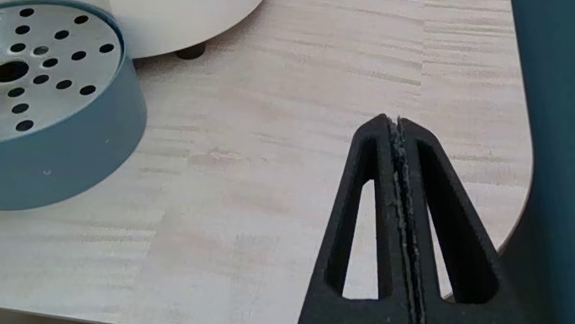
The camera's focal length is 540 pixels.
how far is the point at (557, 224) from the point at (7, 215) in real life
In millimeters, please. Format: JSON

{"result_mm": 599}

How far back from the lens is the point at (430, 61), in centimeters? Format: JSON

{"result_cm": 36}

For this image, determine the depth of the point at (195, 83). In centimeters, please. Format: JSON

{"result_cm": 36}

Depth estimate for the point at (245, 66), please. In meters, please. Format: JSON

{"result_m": 0.37}

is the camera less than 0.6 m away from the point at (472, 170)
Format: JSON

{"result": true}

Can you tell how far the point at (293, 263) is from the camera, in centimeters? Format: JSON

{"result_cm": 26}

